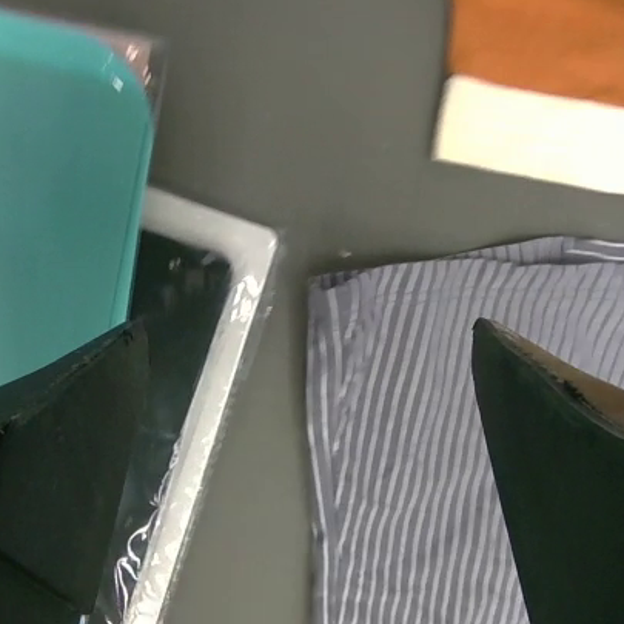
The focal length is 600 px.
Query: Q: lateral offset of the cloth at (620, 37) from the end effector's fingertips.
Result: 14.3 cm to the right to line up with the cloth at (620, 37).
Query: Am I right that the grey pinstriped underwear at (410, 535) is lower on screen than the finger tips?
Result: Yes.
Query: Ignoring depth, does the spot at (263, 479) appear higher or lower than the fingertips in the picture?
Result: In the picture, the spot at (263, 479) appears lower than the fingertips.
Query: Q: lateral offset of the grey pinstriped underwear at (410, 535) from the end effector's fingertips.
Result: 4.8 cm to the right to line up with the grey pinstriped underwear at (410, 535).
